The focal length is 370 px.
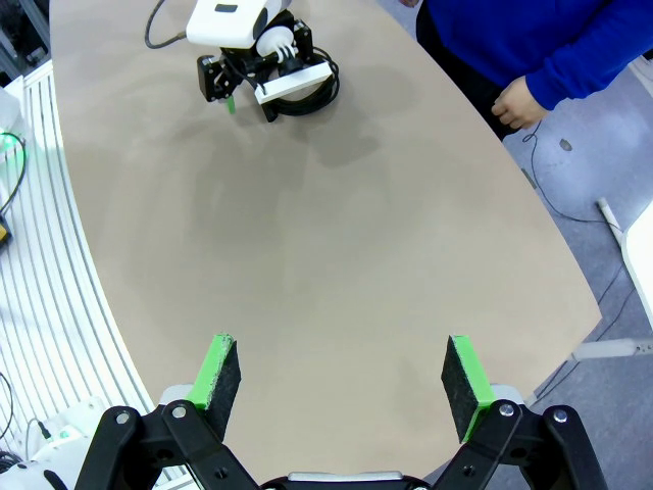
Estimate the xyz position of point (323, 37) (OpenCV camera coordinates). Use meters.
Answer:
(-0.007, -0.359, 0.538)

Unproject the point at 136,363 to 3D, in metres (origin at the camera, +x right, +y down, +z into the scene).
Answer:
(-0.231, 0.132, 0.390)

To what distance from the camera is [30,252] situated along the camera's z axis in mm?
545

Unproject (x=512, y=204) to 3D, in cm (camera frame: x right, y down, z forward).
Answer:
(26.9, -7.2, 48.9)

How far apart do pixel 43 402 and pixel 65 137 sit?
1.516ft

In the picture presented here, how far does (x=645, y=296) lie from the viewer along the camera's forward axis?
0.486m

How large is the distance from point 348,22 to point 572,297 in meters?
0.579

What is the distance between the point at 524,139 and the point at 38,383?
2057mm

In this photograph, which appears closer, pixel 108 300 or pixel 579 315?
pixel 108 300

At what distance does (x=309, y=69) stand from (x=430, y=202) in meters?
0.239

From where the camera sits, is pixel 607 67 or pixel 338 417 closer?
pixel 338 417

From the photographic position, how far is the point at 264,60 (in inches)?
12.54

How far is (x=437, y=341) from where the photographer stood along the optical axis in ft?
1.408

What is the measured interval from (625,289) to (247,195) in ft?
6.434

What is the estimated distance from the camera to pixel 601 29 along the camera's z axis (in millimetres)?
403

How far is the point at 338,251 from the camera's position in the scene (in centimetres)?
44.7

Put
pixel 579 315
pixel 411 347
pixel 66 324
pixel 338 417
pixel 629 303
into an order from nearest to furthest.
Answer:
pixel 338 417 < pixel 411 347 < pixel 579 315 < pixel 66 324 < pixel 629 303

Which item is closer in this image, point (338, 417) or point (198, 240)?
point (338, 417)

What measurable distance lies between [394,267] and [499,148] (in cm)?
26.5

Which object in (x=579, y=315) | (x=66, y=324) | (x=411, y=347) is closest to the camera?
(x=411, y=347)

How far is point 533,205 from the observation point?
493 millimetres

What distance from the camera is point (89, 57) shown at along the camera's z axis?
50.0 cm

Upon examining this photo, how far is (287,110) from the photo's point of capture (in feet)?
1.588
